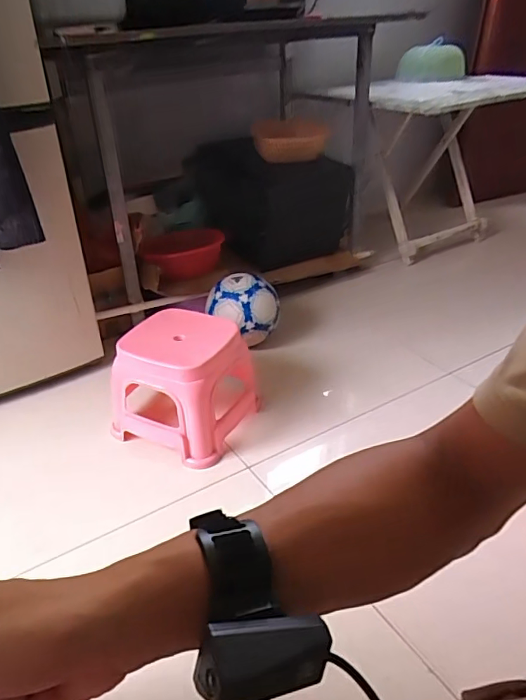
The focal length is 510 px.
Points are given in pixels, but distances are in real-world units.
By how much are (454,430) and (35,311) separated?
106.6cm

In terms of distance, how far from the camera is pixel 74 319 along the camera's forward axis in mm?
1252

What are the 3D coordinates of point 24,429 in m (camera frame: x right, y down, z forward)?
(-0.541, 0.182, 1.091)

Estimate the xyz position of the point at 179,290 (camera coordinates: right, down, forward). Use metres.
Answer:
(-0.244, -0.166, 1.442)

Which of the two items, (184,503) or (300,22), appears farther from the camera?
(300,22)

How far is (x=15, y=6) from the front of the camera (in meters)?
1.078

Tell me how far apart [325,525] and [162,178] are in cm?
138.1

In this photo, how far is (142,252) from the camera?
4.923 feet

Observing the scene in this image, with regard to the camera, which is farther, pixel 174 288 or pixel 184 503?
pixel 174 288

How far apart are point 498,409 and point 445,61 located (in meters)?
1.978

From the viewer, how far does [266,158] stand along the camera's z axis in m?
1.569

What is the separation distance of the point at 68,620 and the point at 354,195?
1694mm

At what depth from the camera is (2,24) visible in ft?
3.786

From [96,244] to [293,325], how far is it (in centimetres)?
61.1

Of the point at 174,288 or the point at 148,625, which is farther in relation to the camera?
the point at 174,288

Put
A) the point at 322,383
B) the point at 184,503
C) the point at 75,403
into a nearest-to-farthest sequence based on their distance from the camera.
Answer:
the point at 184,503 → the point at 75,403 → the point at 322,383

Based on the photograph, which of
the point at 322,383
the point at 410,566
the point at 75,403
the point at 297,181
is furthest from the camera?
the point at 297,181

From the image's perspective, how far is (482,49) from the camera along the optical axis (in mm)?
2165

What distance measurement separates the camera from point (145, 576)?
0.816 feet

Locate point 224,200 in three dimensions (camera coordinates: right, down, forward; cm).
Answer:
(-12.7, -46.0, 159.4)

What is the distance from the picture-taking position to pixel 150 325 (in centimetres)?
107.8

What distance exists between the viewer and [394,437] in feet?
3.785

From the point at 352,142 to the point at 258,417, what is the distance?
95.0 cm
